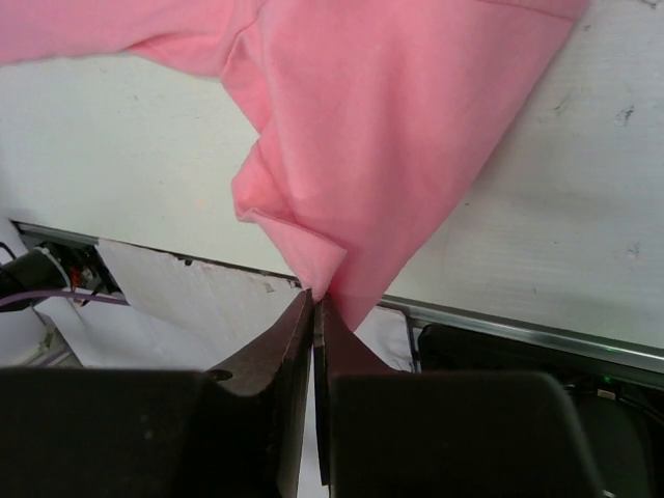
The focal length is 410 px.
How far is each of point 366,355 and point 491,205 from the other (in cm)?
12.8

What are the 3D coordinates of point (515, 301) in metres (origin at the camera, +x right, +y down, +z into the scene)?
(0.094, 0.024, 0.209)

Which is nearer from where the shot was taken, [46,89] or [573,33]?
[573,33]

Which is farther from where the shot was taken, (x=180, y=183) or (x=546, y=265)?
(x=180, y=183)

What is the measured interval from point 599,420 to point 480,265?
87 mm

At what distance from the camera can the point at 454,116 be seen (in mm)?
163

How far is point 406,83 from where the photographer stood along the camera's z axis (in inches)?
6.41

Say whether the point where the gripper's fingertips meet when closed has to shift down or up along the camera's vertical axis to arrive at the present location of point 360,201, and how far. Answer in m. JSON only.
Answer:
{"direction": "up", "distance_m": 0.038}

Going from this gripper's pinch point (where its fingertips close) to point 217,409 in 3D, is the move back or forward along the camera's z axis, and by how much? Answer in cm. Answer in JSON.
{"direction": "back", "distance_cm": 11.6}

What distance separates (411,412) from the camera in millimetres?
33

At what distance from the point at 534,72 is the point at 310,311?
0.12m

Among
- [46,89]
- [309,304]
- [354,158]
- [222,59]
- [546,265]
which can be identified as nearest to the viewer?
[309,304]

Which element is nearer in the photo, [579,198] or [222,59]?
[579,198]

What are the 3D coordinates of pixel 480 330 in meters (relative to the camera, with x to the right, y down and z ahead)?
(0.085, 0.043, 0.231)

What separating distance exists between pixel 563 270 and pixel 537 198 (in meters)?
0.04

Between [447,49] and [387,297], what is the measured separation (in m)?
0.15

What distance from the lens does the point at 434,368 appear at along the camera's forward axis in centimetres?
26.3

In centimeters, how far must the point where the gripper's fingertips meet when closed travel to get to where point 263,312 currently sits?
19.9

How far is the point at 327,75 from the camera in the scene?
0.17 metres

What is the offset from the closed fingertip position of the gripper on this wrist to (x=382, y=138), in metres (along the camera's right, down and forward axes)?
(0.027, -0.064, 0.015)

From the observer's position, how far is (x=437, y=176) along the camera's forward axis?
0.17 metres

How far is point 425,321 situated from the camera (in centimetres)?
25.1

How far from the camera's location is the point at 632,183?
15.3cm

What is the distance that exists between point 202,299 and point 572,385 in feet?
1.00

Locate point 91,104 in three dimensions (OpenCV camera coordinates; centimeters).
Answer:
(-18.9, -11.9, 31.7)

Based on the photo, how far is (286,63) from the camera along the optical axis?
0.17 m

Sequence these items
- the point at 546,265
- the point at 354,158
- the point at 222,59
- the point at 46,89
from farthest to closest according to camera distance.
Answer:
the point at 46,89 → the point at 222,59 → the point at 546,265 → the point at 354,158
